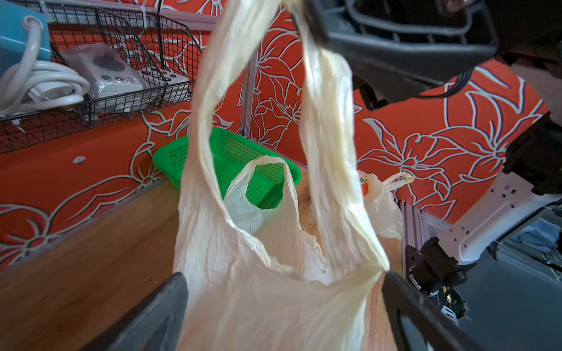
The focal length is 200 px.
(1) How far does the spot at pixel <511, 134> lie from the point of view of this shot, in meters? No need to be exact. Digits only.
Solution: 0.55
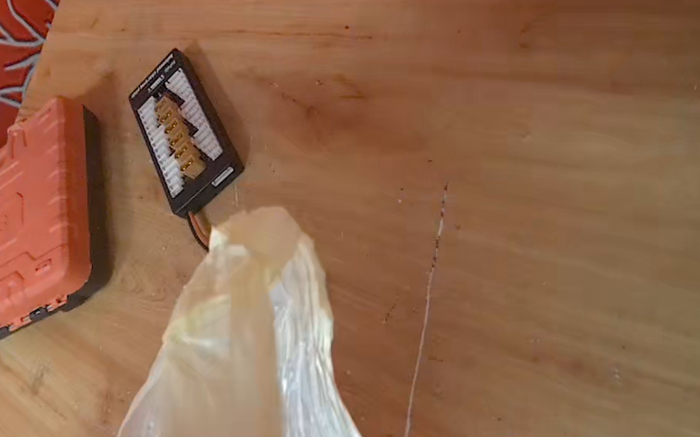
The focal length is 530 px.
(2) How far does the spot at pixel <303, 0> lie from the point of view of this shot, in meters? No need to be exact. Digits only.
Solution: 0.44
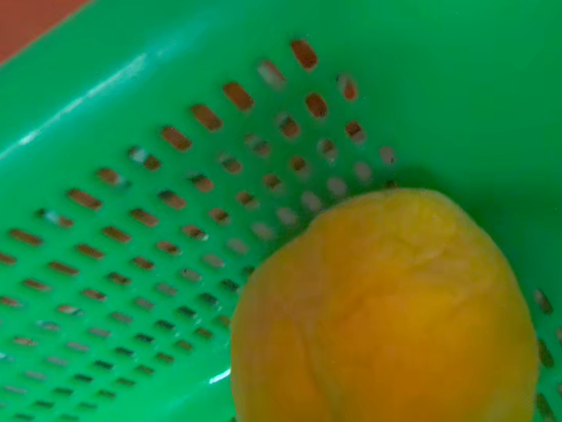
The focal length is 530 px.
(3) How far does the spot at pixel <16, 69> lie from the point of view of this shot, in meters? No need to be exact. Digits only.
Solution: 0.10
